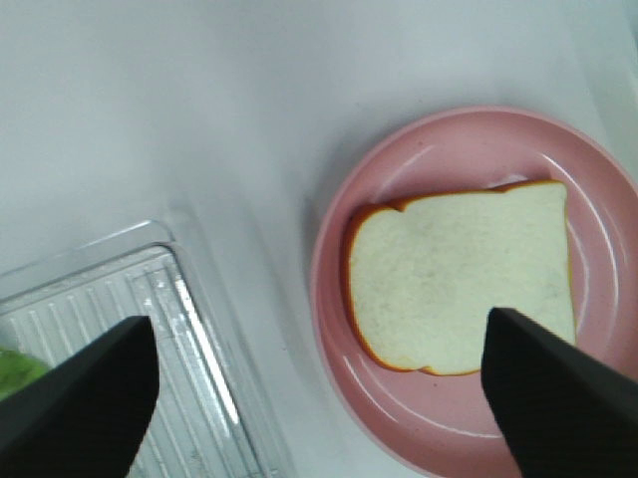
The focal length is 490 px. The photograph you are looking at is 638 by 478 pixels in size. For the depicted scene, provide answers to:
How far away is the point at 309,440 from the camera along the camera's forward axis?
0.967ft

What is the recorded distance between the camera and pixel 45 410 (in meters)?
0.077

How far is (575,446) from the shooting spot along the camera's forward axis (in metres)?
0.083

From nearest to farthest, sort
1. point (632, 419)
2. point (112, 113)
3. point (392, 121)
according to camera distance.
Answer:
point (632, 419) → point (112, 113) → point (392, 121)

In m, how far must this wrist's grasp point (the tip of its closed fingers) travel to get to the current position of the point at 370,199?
0.174

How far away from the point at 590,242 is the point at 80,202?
30.5 centimetres

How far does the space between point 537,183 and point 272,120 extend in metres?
0.159

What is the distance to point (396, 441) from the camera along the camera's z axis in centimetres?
28.1

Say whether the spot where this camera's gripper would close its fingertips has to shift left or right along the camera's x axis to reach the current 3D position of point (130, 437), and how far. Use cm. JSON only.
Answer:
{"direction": "left", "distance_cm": 3.9}

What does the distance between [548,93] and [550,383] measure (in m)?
0.271

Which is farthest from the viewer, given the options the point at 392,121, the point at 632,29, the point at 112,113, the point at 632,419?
the point at 632,29

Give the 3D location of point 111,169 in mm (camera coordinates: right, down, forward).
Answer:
(-117, -27, 282)

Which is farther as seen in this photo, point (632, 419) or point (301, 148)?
point (301, 148)

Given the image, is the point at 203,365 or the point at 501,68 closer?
the point at 203,365

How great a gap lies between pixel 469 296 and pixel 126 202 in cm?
20.1

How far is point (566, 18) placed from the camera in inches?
12.52

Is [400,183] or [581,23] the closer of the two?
[400,183]

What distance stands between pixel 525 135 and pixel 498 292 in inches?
3.67

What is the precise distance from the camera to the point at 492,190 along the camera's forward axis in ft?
0.947

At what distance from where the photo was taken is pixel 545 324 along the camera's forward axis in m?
0.286

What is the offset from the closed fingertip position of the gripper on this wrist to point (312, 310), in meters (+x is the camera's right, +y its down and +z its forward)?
(-0.003, 0.019, 0.149)

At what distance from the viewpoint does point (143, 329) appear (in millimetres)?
110

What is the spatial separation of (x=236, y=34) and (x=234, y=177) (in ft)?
0.277

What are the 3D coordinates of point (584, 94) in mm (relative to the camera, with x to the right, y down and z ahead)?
(172, -79, 319)

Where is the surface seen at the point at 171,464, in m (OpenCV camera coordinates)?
(-0.083, 0.142, 0.284)

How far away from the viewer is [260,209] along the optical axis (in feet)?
0.958

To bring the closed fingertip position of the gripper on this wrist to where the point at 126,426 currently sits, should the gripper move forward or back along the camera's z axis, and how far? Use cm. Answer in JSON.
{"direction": "back", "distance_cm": 1.9}
